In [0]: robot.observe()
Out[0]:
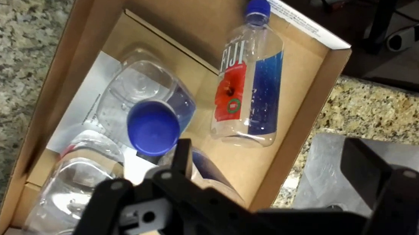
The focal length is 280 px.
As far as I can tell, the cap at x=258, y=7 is 339mm from the camera.
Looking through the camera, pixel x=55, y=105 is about 329mm away.
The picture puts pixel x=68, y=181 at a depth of 224mm.
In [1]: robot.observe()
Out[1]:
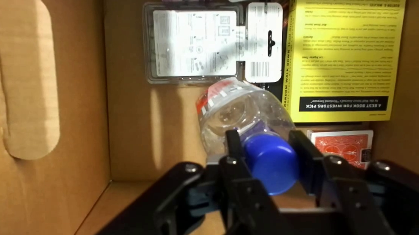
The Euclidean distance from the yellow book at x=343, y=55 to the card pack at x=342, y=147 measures 134mm.
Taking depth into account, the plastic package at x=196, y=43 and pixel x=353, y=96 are 215mm apart.
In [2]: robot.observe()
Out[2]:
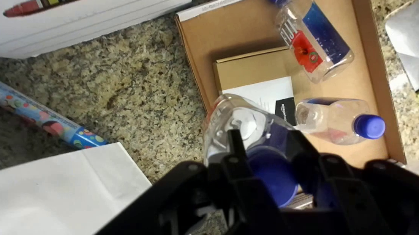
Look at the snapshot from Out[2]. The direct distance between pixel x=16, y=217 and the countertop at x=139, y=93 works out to 326mm.
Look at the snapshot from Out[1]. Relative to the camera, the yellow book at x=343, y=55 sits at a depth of 349mm.
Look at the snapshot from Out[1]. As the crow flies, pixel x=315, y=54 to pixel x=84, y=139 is 291mm.
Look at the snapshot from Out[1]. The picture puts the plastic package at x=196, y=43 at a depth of 352mm.
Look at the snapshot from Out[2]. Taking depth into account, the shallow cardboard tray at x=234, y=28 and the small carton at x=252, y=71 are 85mm apart.
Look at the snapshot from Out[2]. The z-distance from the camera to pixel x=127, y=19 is 440mm.
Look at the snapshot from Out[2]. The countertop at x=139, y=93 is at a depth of 507mm.
